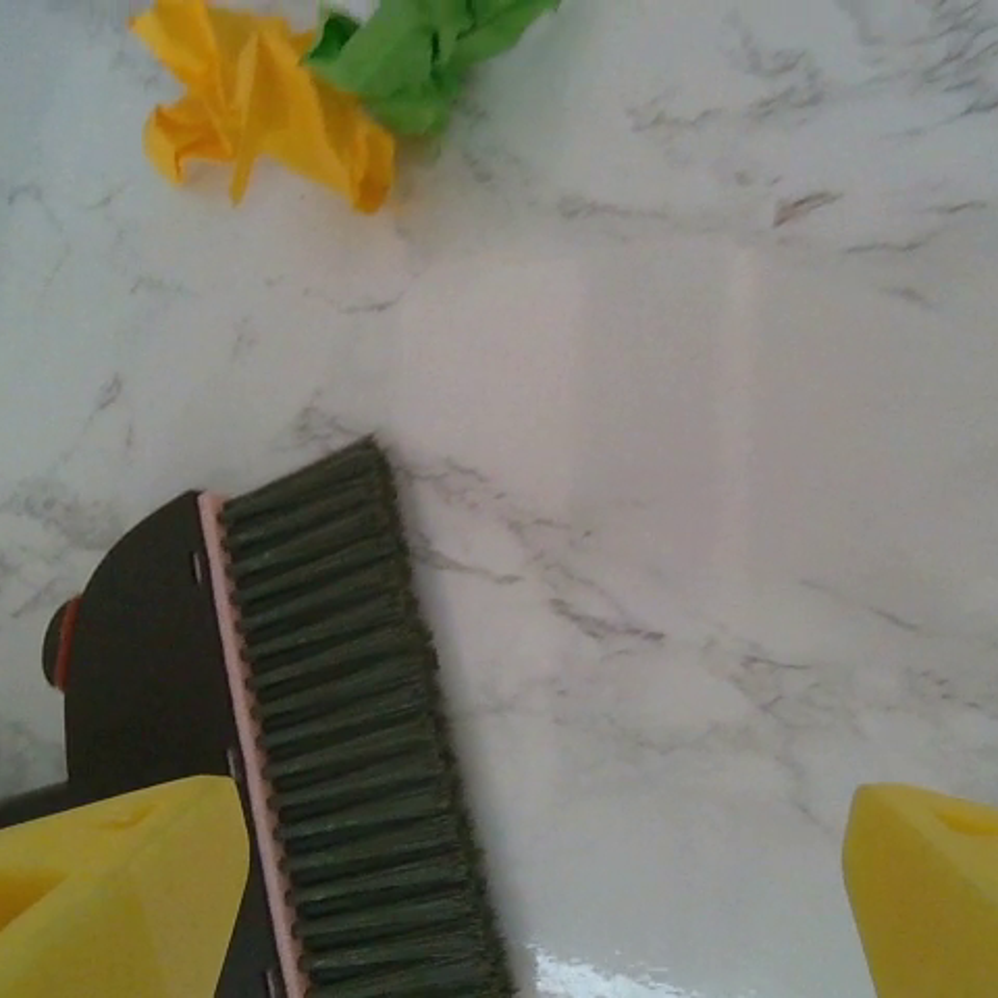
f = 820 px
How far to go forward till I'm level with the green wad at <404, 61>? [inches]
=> 6.3 in
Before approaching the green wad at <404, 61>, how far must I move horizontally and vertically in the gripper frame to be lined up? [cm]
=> left by 3.6 cm / up by 8.8 cm
